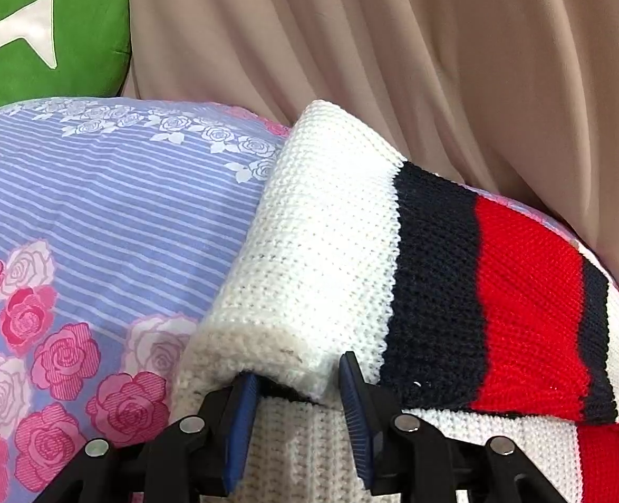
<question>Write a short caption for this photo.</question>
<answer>Gripper at a folded striped knit</answer>
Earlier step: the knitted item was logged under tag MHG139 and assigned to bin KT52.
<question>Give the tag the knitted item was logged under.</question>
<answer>MHG139</answer>
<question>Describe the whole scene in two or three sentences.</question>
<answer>A two-fingered black gripper is at a folded, striped knitted item in white, black and red. Behind it are a bluish-purple fabric with pink roses and white stripes, and a draped beige cloth. Part of a green cushion with a pale star shape shows in the top left corner.</answer>
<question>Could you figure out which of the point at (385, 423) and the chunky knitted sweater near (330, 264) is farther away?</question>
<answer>the chunky knitted sweater near (330, 264)</answer>
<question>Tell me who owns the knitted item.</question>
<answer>The photo doesn't show who owns it, so I can't tell.</answer>
